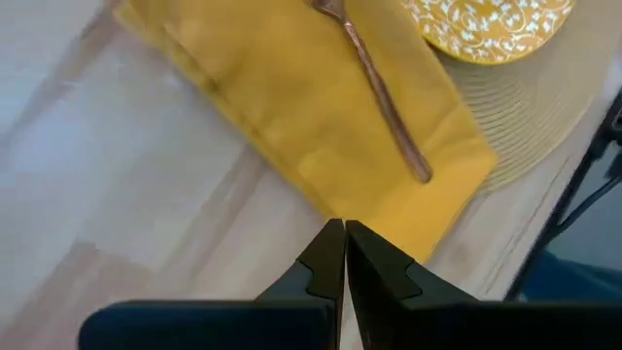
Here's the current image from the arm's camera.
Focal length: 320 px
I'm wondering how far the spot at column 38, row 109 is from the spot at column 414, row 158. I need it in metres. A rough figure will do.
0.21 metres
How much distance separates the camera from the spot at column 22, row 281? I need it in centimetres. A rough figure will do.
15 centimetres
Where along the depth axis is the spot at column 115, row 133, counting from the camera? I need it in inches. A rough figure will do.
6 inches
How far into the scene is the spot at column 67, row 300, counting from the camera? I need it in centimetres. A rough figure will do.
16 centimetres
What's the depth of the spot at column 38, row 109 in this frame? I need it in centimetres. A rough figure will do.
14 centimetres
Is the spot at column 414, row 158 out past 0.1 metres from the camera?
yep
